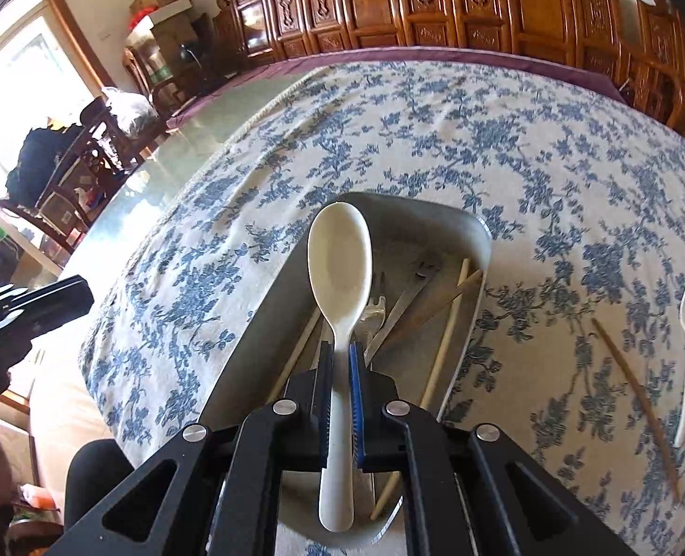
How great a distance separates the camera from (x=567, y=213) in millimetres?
205

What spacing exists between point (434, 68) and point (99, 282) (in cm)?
72.5

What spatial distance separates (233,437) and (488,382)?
15.6 cm

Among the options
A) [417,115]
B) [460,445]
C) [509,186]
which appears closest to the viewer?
[460,445]

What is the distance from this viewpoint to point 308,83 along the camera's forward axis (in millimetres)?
517

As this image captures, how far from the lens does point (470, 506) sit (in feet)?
0.173

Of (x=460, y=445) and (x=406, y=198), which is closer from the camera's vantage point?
(x=460, y=445)

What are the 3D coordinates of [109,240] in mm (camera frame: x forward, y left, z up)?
(427, 456, 75)

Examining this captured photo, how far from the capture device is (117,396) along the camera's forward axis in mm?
229

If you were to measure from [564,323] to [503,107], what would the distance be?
325 millimetres

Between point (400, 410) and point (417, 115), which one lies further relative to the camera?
point (417, 115)

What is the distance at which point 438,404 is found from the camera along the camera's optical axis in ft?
0.528

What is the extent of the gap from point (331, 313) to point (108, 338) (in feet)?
1.117

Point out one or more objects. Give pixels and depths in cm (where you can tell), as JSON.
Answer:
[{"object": "single chopstick", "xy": [634, 385]}, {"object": "grey metal tray", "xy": [477, 227], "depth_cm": 16.7}, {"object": "white spoon", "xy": [339, 264], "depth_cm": 14.0}, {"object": "blue floral tablecloth", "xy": [506, 128], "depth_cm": 28.7}]

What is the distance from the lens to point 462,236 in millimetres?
186

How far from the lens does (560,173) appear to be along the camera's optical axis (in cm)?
22.9

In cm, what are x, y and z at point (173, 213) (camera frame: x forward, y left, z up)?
(37.7, 25.6, 9.9)

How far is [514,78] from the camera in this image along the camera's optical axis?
14.37 inches
